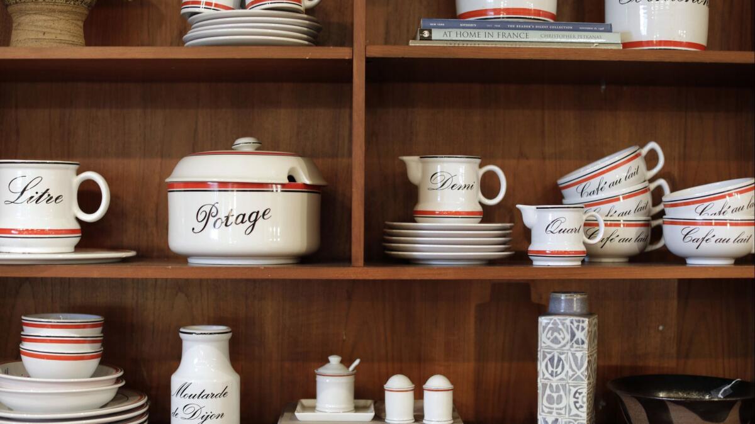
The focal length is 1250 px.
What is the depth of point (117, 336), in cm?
218.6
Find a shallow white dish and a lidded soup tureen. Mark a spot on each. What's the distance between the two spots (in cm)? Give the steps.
Shallow white dish: pixel (260, 20), depth ≈ 193.4 cm
Lidded soup tureen: pixel (245, 207), depth ≈ 193.1 cm
Difference across the image ≈ 29.0 cm
Depth difference = 193.4 − 193.1 = 0.3 cm
Total distance = √(difference across the image² + depth difference²) = √(29.0² + 0.3²) = 29.0 cm
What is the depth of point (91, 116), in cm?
218.7
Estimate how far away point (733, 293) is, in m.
2.223
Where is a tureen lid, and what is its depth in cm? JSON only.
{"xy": [246, 166], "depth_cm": 194.9}
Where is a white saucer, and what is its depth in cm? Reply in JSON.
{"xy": [448, 239], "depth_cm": 196.7}
